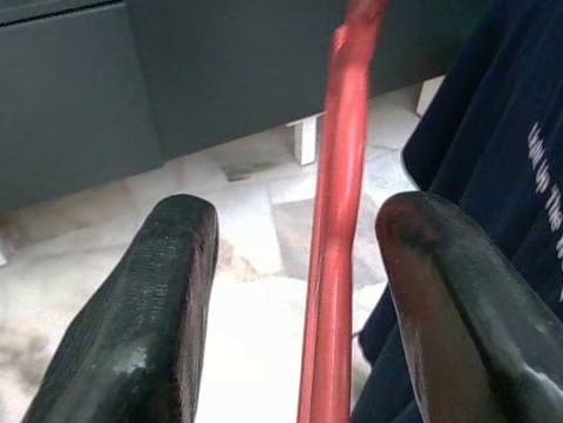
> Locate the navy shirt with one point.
524,176
